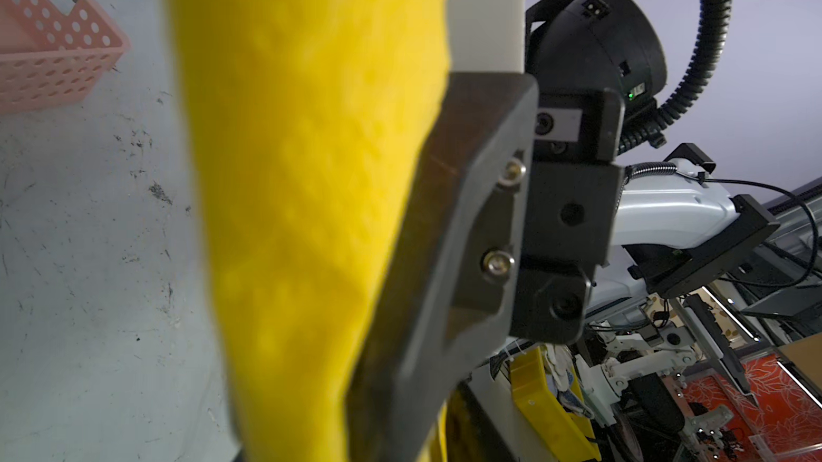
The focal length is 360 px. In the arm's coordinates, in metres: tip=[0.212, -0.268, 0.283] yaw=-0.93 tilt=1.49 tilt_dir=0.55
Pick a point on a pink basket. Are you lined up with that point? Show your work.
Pink basket: at (13, 60)
Where the gripper would land, going straight down: (376, 401)
Error right in the image ≈ -0.205 m
Error up in the image ≈ 0.222 m
Image right, in the arm's axes = (cos(yaw), sin(yaw)) = (cos(-0.93), sin(-0.93)) = (0.598, -0.802)
Image up, in the arm's axes = (-sin(yaw), cos(yaw)) = (0.802, 0.598)
Move = error right × image right + error up × image up = -0.205 × (0.598, -0.802) + 0.222 × (0.802, 0.598) = (0.055, 0.297) m
New position = tip + move = (0.212, -0.268) + (0.055, 0.297) = (0.267, 0.029) m
Distance to move = √(0.055² + 0.297²) = 0.302 m
Lined up (within 0.02 m)? 0.302 ≥ 0.02, so no
